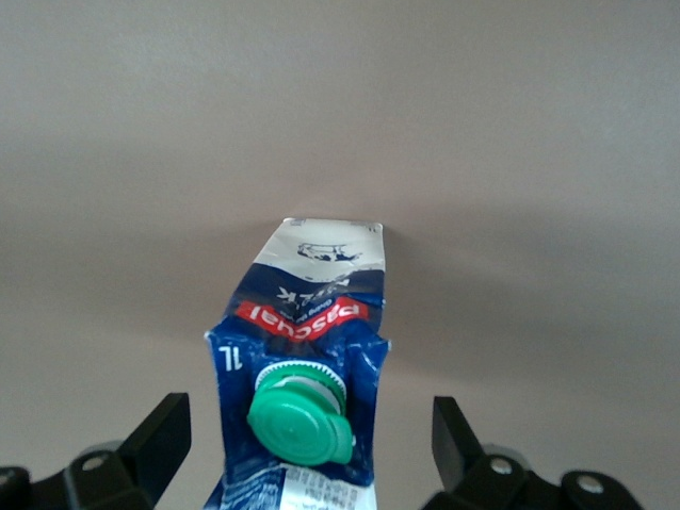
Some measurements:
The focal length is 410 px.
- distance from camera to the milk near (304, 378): 5.2 inches
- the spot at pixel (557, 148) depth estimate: 11.1 inches
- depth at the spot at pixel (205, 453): 14.9 inches
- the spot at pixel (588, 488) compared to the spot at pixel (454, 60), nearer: The spot at pixel (588, 488)
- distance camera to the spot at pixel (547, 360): 12.9 inches
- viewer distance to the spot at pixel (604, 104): 10.7 inches
